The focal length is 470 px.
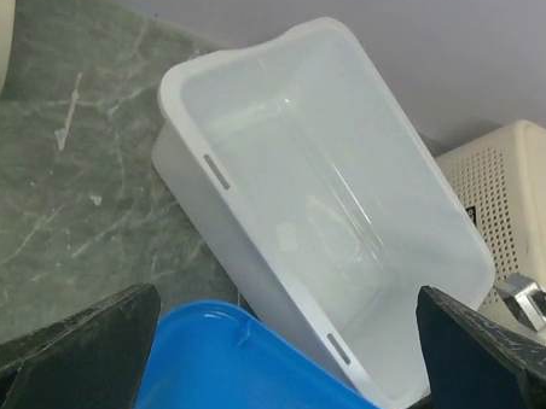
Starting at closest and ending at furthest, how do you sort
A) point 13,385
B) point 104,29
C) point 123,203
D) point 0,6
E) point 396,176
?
point 13,385 → point 0,6 → point 123,203 → point 104,29 → point 396,176

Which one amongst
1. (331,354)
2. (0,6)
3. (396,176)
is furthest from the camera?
(396,176)

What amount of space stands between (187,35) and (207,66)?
22.0 cm

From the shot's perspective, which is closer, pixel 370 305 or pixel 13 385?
pixel 13 385

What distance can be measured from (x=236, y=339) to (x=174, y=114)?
0.725 feet

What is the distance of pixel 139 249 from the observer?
538 mm

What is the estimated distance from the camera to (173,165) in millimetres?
522

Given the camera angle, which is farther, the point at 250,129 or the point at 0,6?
the point at 250,129

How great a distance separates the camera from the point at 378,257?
2.385 feet

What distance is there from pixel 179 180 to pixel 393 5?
366mm

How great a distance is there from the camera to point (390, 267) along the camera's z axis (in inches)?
28.57

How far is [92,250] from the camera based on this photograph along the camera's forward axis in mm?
511

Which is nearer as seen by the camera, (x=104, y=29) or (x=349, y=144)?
(x=104, y=29)

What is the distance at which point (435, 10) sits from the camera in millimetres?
632

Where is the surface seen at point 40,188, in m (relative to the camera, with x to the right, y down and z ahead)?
(-0.240, -0.016, 0.506)

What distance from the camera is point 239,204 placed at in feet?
1.485

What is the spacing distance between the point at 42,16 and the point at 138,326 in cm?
56.0

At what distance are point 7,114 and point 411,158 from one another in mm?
484

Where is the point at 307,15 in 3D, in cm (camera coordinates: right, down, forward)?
(4.7, -25.5, 65.4)

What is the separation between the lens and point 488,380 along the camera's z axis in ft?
0.295

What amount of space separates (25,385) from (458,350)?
0.294 feet

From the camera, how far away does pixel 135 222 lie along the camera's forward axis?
0.546 meters

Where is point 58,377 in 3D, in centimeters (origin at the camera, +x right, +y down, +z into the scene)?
(-4.0, 3.2, 8.8)
